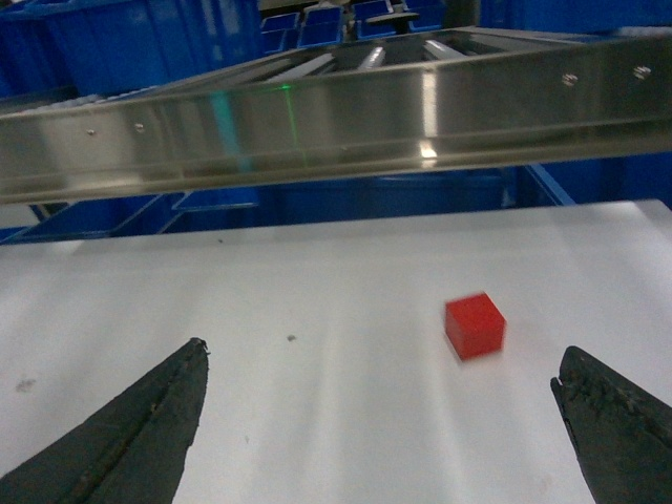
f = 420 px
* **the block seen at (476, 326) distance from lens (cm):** 31.9
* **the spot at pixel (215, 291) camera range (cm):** 44.5
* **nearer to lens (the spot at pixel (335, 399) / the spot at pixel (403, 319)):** spot at pixel (335, 399)
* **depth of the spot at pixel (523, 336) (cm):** 34.4
